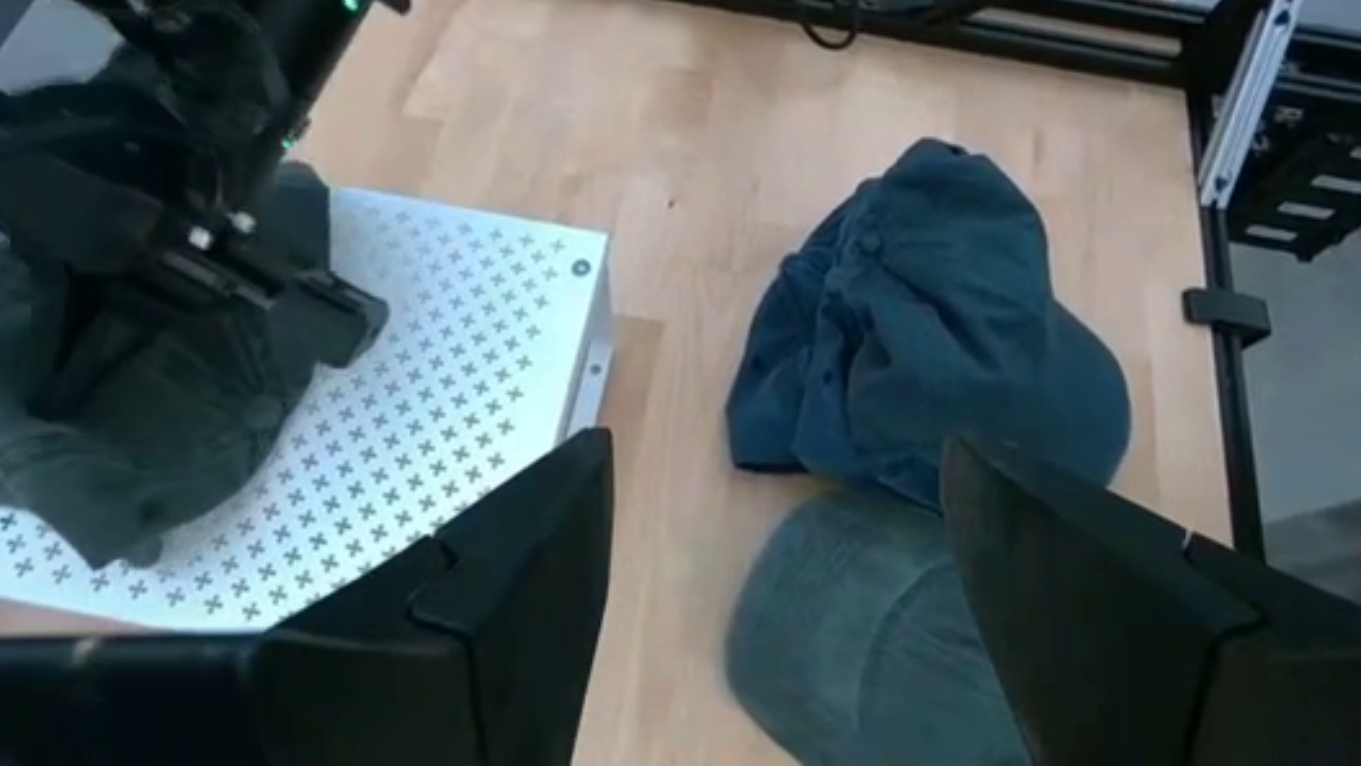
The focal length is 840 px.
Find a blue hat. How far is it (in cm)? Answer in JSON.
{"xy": [916, 341], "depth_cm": 42.4}
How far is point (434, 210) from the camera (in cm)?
42.7
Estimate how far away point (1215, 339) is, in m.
0.574
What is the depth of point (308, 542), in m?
0.353
